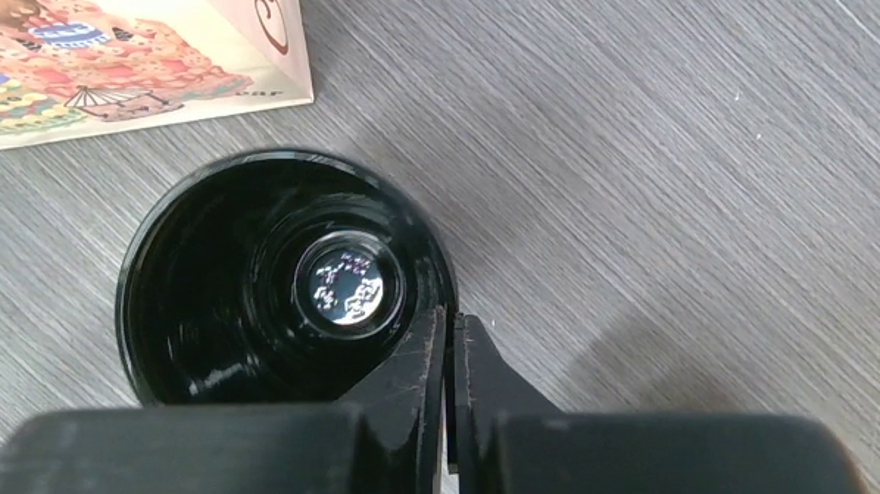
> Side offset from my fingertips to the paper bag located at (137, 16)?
3.6 inches left
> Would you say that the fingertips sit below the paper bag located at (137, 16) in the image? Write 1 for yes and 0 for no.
1
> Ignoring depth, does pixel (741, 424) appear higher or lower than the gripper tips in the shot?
lower
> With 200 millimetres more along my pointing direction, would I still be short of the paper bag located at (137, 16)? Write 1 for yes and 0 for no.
0
